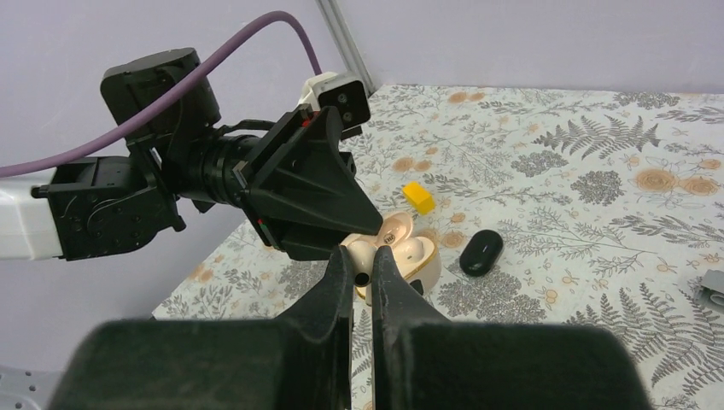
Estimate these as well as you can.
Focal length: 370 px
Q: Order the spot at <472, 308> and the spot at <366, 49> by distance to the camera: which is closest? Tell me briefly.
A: The spot at <472, 308> is closest.
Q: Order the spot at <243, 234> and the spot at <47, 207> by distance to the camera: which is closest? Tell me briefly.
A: The spot at <47, 207> is closest.
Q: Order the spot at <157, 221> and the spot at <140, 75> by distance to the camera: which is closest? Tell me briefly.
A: The spot at <140, 75> is closest.
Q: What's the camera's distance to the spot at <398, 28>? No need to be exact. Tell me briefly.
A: Its depth is about 75 cm.
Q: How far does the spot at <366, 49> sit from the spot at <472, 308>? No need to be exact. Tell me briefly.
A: It comes to 66 cm.
